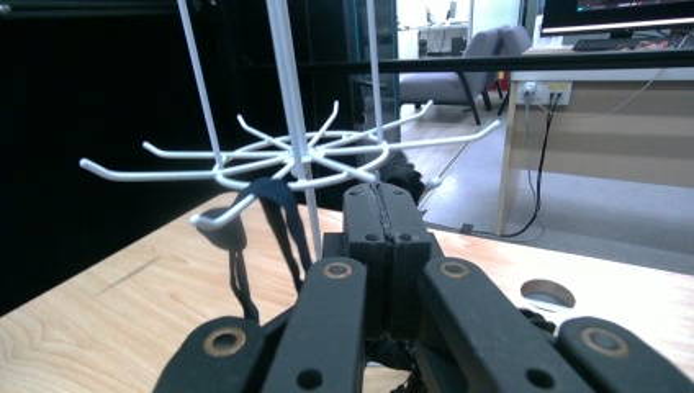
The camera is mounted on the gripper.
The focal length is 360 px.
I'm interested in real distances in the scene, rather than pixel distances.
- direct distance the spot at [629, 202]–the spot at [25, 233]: 2321 millimetres
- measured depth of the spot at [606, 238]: 1477 millimetres
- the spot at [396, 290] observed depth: 82 millimetres
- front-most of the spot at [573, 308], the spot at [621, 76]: The spot at [573, 308]
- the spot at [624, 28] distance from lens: 1419 millimetres
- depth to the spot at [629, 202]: 1714 millimetres
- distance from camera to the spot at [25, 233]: 863 millimetres
